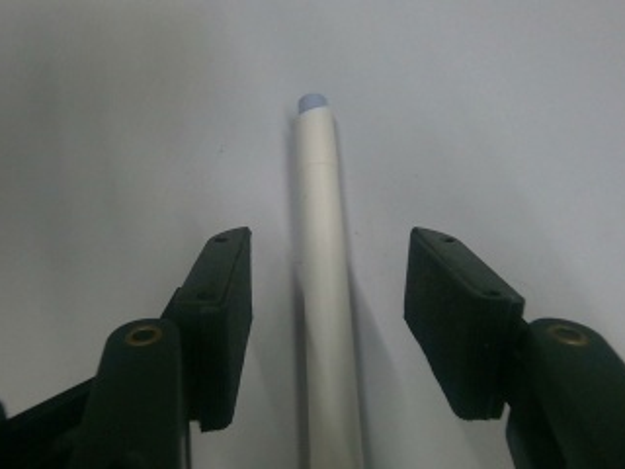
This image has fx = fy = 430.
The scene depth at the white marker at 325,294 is 12.1 cm.
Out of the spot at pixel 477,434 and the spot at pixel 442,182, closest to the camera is the spot at pixel 477,434.
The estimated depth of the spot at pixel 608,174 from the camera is 15.4 cm.
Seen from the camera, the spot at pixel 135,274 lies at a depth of 12.8 cm.
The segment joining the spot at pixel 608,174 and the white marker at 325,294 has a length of 11.1 cm.
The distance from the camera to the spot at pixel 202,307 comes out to 6.8 cm.
